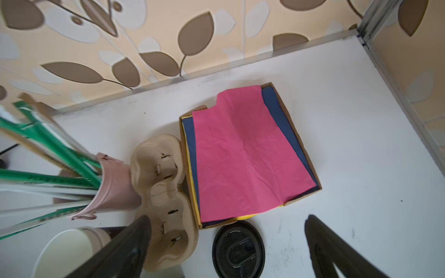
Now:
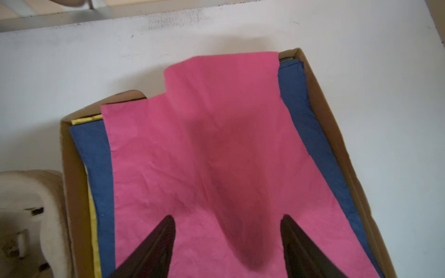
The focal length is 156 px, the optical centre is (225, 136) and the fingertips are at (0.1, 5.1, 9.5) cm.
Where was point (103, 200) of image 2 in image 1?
[191, 147]
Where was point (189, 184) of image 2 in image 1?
[224, 140]
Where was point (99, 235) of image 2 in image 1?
[190, 158]
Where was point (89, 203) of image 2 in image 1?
[186, 148]
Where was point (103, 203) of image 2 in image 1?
[191, 147]
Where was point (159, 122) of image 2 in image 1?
[213, 116]
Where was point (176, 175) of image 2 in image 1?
[219, 136]
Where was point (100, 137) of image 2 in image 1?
[191, 123]
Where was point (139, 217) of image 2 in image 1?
[205, 152]
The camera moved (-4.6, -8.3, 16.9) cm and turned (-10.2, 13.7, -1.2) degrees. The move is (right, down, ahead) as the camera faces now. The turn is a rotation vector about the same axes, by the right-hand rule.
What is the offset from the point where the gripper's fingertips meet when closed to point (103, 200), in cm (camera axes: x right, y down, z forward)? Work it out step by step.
Same point in image 1: (191, 147)
Lens distortion: small
Corrected for the turn = (191, 147) rotated by (10.2, -13.7, 1.2) degrees = (149, 118)
Disparity in y = 118 - 200 = -82 px
Pixels from centre = 118 - 136 = -18 px
Depth = (focal length · move down - pixels from centre · move ahead) / disparity = (156 · (-8.3) - (-18) · 16.9) / (-82) = (-1294.8 - (-304.2)) / (-82) = -990.6 / (-82) = 12.1 cm
Right of the camera ≈ -9.6 cm
Down from the camera ≈ 4.6 cm
From the fingertips = (right, down, depth) - fingertips = (-9.6, 4.6, 12.1) - (0.1, 5.1, 9.5) = (-9.7, -0.5, 2.6) cm
Between the fingers? no
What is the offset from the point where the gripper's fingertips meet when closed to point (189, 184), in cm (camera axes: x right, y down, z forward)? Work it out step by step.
Same point in image 1: (224, 140)
Lens distortion: small
Corrected for the turn = (224, 140) rotated by (10.2, -13.7, 1.2) degrees = (186, 111)
Disparity in y = 111 - 184 = -73 px
Pixels from centre = 111 - 136 = -25 px
Depth = (focal length · move down - pixels from centre · move ahead) / disparity = (156 · (-8.3) - (-25) · 16.9) / (-73) = (-1294.8 - (-422.5)) / (-73) = -872.3 / (-73) = 11.9 cm
Right of the camera ≈ -2.7 cm
Down from the camera ≈ 3.5 cm
From the fingertips = (right, down, depth) - fingertips = (-2.7, 3.5, 11.9) - (0.1, 5.1, 9.5) = (-2.8, -1.6, 2.4) cm
Between the fingers? no
